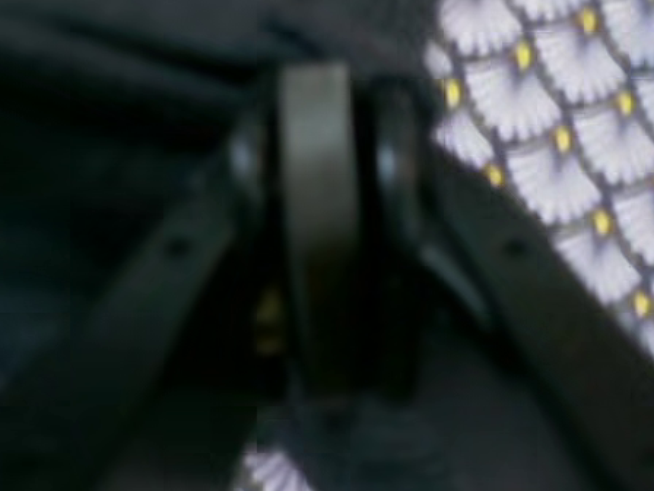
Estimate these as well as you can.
Depth to the point at (140,317), please.
The depth is 3.0 inches.
In terms of distance from the camera, does the point at (276,18) exceed the point at (397,170)?
Yes
I'm wondering how far the point at (482,396) is from the point at (397,170).
Best guess: 1.1 inches.
How far from the camera would you say the point at (482,396) is?
About 3.2 inches.
Out of the point at (641,421) and the point at (537,200), which one is the farther away?
The point at (537,200) is the more distant one.
